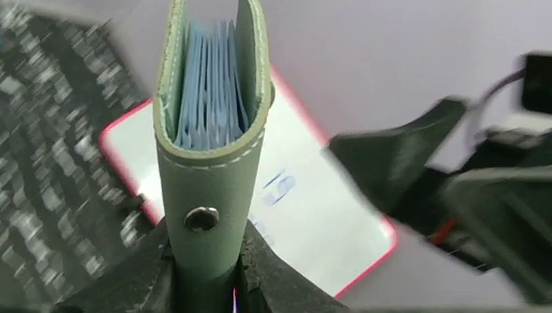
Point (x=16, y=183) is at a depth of 21.0 inches.
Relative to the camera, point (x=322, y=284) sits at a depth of 28.2 inches.
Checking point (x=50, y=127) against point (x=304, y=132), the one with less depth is point (x=50, y=127).
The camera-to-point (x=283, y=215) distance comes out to 28.7 inches.
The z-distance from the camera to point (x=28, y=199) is 21.1 inches.
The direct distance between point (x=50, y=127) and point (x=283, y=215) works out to 14.7 inches.
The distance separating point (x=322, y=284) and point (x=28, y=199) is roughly 17.3 inches.
